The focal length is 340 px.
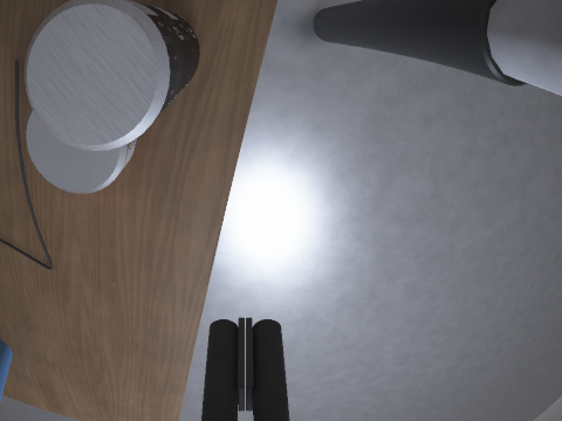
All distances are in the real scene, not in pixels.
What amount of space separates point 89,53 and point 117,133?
3.5cm

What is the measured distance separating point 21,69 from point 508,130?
48.63 inches

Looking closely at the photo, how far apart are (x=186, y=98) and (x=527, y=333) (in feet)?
7.43

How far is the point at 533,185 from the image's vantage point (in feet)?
3.53

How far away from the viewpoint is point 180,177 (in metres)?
0.27

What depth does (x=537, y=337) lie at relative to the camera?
1687 millimetres

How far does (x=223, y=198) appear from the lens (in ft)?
0.92

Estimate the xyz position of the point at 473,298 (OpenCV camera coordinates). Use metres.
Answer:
(0.871, 0.389, 1.339)

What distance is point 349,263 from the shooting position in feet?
3.72

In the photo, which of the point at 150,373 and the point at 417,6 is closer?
the point at 417,6

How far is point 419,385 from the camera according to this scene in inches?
65.93

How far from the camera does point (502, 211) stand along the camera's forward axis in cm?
111.3

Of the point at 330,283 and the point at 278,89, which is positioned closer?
the point at 278,89

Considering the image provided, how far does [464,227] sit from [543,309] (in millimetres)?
1081

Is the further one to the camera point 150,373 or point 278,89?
point 278,89

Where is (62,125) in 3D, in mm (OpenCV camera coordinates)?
(-89, -35, 117)

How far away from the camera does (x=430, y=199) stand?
1044 millimetres
